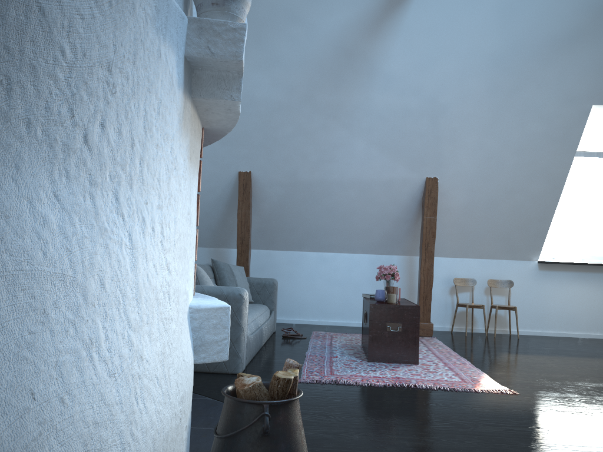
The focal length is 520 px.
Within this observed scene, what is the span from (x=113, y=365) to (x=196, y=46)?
105 centimetres

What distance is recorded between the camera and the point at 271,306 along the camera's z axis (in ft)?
19.3

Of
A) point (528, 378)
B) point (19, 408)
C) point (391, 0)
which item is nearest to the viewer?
point (19, 408)

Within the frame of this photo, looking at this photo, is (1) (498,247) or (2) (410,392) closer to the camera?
(2) (410,392)

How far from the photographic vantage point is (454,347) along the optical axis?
213 inches

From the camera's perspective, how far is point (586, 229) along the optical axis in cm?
2133

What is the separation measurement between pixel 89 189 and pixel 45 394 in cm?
48

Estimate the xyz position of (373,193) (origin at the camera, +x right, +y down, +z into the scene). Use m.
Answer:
(0.87, -0.39, 6.31)

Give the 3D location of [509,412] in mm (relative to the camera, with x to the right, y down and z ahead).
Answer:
(1207, 1084, 3037)

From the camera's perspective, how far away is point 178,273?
5.25 feet

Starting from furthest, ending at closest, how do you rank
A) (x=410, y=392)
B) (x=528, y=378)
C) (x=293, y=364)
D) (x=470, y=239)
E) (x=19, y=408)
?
(x=470, y=239) → (x=528, y=378) → (x=410, y=392) → (x=293, y=364) → (x=19, y=408)

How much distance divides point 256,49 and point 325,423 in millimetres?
3946

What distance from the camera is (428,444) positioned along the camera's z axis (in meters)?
2.43

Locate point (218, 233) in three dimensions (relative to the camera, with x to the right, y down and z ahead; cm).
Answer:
(-109, 10, 685)

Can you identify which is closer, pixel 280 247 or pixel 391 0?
pixel 391 0

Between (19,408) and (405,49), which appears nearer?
(19,408)

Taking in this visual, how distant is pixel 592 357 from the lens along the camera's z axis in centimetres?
513

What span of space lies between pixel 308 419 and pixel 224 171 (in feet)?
13.2

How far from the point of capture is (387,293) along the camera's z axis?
479 centimetres

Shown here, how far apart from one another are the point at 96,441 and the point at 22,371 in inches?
7.3

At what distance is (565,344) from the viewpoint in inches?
235

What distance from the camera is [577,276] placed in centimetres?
672

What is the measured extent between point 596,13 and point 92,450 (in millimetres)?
5651
